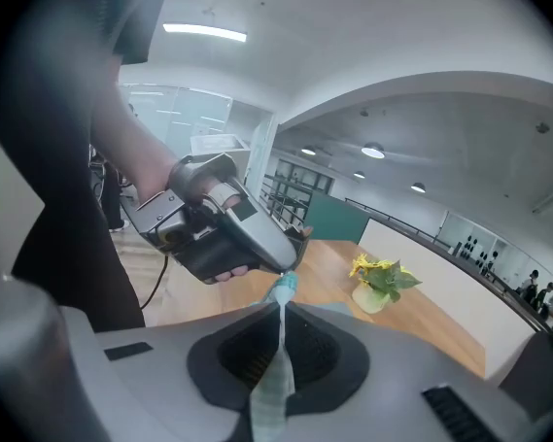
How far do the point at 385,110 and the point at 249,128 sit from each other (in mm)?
3035

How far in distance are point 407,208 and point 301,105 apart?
4.75 meters

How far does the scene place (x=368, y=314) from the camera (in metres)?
0.35

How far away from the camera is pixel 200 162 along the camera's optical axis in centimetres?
13.2

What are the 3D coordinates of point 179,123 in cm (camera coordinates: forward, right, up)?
(225.4, -183.8, 184.6)

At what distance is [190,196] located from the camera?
0.13m

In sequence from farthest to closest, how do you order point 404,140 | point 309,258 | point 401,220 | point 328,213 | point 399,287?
1. point 401,220
2. point 404,140
3. point 328,213
4. point 309,258
5. point 399,287

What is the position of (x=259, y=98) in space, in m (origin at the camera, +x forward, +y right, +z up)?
(2.482, -0.371, 2.440)

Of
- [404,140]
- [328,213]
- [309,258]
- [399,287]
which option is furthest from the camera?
[404,140]

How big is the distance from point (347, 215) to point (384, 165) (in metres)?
4.82

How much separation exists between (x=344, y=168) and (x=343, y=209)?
15.199 feet

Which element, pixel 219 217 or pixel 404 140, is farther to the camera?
pixel 404 140

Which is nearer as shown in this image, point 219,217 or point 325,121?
point 219,217

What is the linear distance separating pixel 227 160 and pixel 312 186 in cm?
548.9

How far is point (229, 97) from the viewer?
91.76 inches

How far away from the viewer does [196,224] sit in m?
0.15

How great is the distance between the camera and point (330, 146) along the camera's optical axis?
472.2 centimetres

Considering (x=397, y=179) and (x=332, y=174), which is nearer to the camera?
(x=397, y=179)

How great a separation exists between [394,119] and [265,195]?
3.49 meters

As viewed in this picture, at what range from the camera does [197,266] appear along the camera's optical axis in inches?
5.62

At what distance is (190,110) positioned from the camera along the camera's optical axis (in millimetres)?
2223

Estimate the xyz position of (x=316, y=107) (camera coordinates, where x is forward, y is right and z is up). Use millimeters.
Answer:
(1798, 550, 1647)

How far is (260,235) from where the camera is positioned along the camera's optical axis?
0.423 feet
